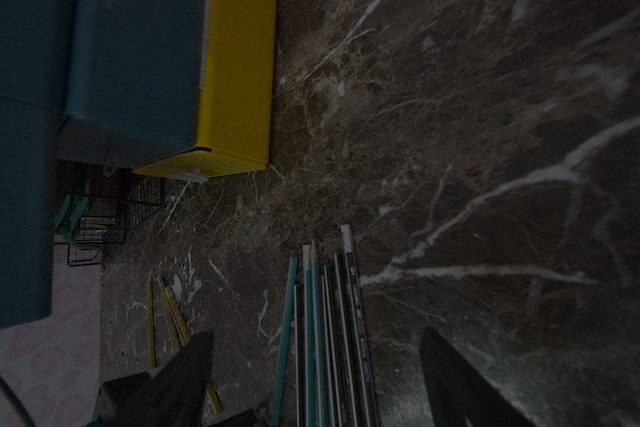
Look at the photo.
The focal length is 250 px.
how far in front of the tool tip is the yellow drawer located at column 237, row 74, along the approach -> 18.3 cm
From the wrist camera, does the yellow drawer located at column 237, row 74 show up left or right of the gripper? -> left
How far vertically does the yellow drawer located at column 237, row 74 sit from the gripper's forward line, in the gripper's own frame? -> up 8.3 cm
